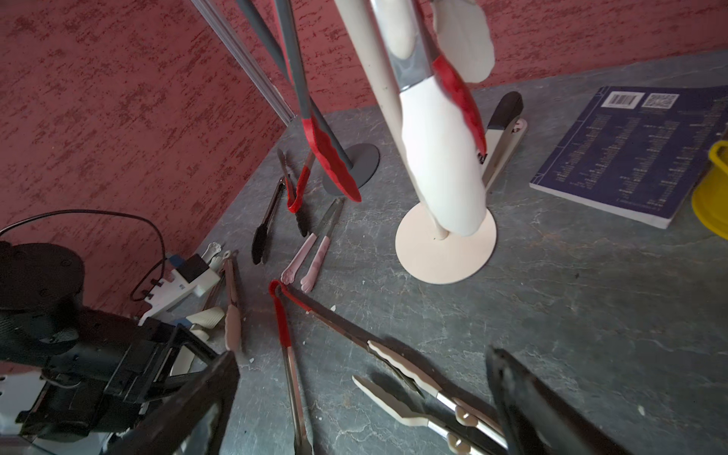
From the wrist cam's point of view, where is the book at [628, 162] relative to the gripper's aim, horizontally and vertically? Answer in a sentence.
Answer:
Lining up the fingers on the book at [628, 162] means moving them 12 inches right and 1 inch up.
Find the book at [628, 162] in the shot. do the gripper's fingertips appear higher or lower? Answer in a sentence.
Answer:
The gripper's fingertips are lower in the shot.
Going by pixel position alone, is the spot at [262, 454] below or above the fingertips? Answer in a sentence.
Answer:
The spot at [262, 454] appears below the fingertips in the photo.
